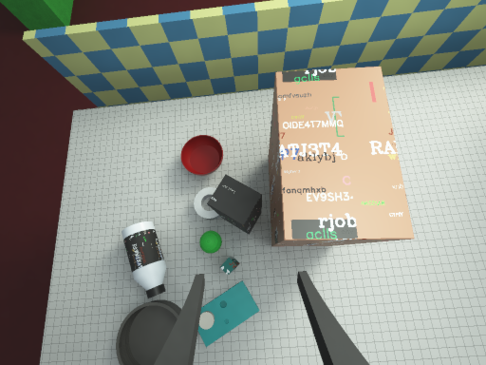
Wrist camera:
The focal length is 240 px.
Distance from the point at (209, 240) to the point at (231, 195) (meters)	0.138 m
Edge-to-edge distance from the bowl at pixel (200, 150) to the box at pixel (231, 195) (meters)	0.063 m
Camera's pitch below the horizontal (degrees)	74 degrees
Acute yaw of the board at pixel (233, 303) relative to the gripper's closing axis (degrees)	31 degrees
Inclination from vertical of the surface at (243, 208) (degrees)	90 degrees
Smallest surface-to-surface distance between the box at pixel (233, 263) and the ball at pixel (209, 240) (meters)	0.026 m
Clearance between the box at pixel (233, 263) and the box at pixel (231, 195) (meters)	0.049 m
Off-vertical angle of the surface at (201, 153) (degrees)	90 degrees
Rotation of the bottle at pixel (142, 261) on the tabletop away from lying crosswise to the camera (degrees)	67 degrees
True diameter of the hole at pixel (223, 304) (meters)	0.012 m
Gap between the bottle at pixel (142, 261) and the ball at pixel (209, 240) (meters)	0.067 m
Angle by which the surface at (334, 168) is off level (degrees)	0 degrees
